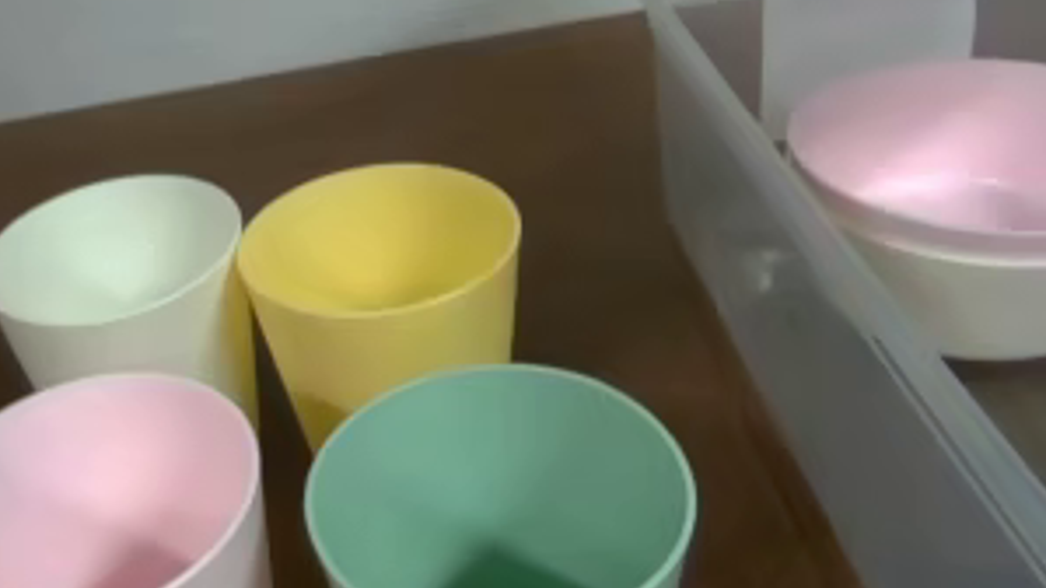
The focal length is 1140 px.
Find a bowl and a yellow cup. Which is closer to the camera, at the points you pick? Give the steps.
Bowl: pixel (984, 155), depth ≈ 39.8 cm
Yellow cup: pixel (386, 243), depth ≈ 34.6 cm
Comparison: 34.6 < 39.8
Closer to the camera: yellow cup
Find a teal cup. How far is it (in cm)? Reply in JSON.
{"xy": [502, 481], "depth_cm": 26.9}
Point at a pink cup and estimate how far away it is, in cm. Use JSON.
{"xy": [89, 505], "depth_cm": 28.3}
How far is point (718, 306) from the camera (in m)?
0.395
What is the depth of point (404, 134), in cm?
54.0
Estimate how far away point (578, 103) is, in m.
0.542
